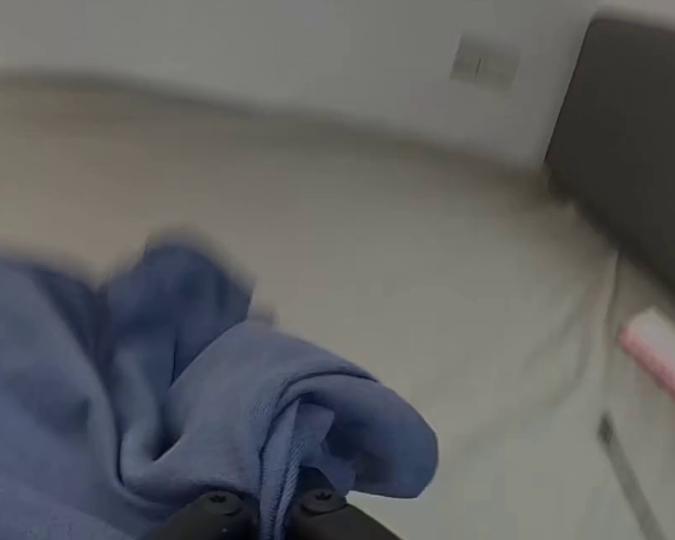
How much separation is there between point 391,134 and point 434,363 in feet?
2.862

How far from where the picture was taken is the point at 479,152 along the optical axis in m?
1.283

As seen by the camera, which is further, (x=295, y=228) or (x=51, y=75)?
(x=51, y=75)

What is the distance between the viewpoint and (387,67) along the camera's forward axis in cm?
113.7

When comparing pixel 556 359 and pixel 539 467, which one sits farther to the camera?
pixel 556 359

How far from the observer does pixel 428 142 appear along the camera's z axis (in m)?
1.254

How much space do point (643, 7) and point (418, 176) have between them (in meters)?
0.753

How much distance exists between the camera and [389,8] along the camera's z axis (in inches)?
41.58

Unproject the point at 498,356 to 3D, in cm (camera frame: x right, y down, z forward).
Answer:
(18.1, 9.5, 51.4)

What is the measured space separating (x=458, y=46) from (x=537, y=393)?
95.3 centimetres

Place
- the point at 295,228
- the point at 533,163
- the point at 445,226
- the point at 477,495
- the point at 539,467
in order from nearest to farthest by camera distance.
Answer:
1. the point at 477,495
2. the point at 539,467
3. the point at 295,228
4. the point at 445,226
5. the point at 533,163

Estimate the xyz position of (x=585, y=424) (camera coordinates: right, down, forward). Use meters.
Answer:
(0.265, 0.160, 0.449)

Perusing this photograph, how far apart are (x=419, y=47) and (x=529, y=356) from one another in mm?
879

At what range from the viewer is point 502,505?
34.4cm

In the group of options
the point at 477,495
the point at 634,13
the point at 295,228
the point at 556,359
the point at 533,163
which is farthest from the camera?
the point at 533,163

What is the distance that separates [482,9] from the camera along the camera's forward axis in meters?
1.073

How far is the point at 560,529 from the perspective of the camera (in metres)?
0.333

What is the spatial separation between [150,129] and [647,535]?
3.228 ft

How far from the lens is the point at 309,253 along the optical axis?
1.987 ft

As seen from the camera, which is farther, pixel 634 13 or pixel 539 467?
pixel 634 13

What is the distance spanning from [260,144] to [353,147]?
0.760ft

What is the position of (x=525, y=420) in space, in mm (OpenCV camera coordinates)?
(187, 146, 436)

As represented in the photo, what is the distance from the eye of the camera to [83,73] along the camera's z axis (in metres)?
1.044
